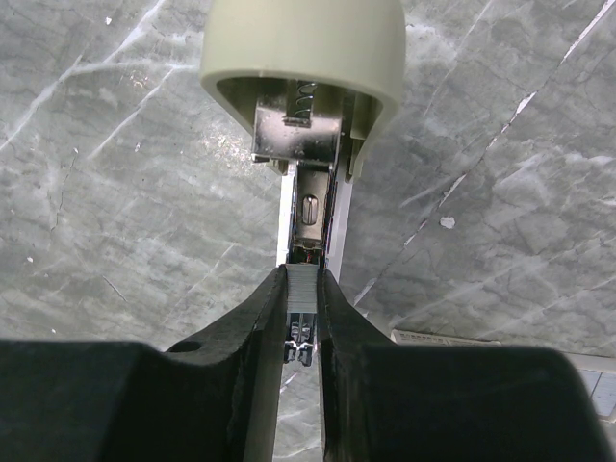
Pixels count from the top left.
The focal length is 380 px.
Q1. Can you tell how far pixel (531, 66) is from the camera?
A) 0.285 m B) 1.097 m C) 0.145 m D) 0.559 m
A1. C

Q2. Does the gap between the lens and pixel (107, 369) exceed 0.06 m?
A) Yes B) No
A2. B

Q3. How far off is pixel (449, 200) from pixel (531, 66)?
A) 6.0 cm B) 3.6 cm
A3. A

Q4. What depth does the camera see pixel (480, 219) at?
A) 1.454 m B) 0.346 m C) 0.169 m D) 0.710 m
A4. C

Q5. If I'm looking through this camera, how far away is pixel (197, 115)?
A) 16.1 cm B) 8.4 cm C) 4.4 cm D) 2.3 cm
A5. A

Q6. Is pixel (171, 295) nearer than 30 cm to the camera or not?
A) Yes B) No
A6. A

